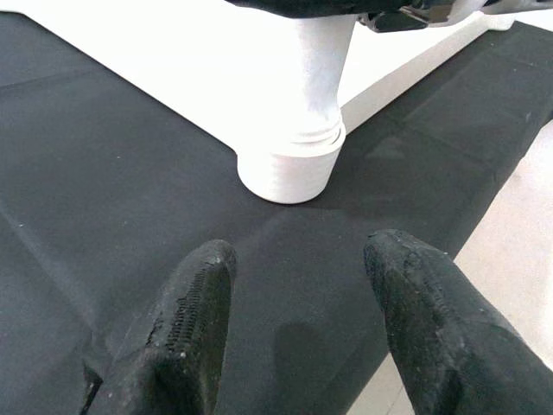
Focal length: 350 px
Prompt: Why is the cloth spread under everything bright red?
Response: It's not red; it's black.

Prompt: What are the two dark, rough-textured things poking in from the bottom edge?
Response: They are the fingers of the gripper.

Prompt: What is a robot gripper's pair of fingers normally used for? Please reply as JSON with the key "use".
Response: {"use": "grasping and holding objects"}

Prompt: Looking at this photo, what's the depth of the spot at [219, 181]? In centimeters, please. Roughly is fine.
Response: 22cm or so.

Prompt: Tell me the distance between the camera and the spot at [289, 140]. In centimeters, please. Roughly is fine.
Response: Close to 18cm.

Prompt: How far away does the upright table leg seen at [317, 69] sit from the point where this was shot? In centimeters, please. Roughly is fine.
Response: Approximately 15cm.

